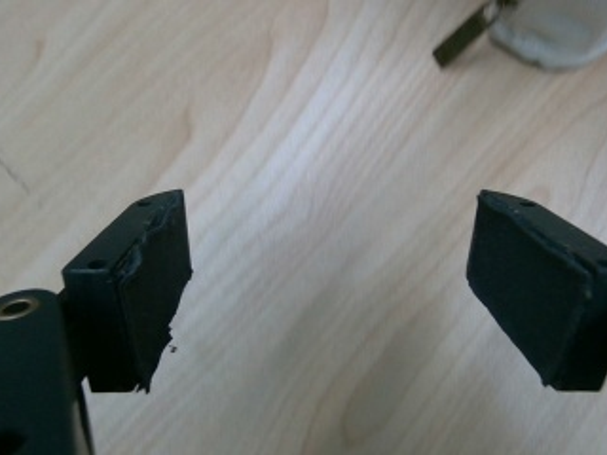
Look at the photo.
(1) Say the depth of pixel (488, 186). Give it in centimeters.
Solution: 14.2cm
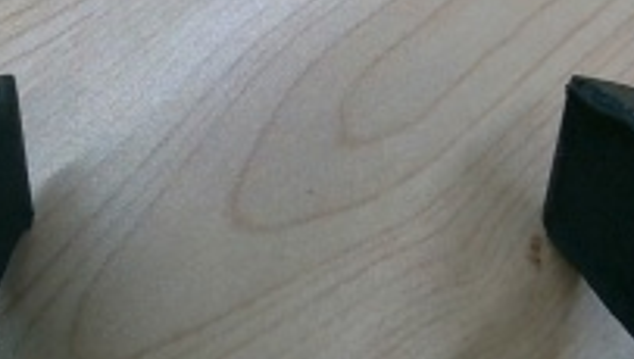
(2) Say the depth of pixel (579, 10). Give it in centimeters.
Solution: 12.0cm
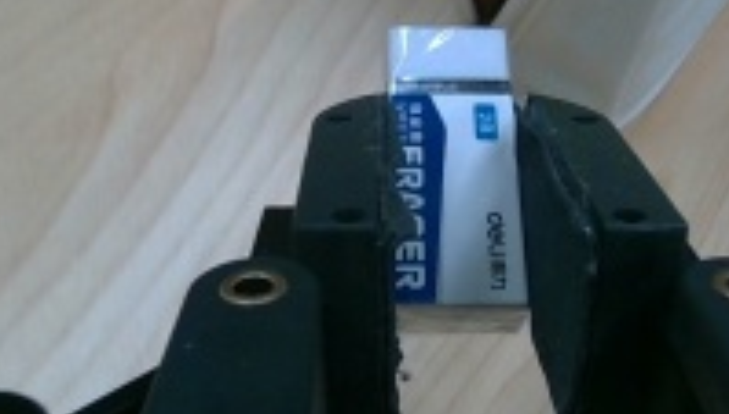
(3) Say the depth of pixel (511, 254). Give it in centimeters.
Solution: 8.9cm
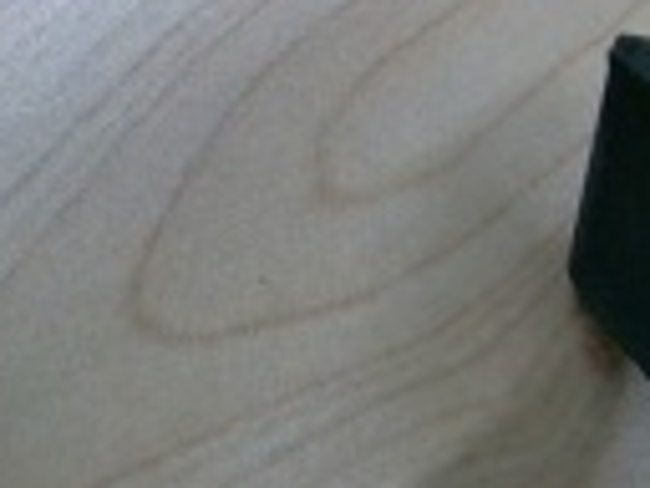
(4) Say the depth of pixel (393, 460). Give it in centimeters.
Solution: 10.1cm
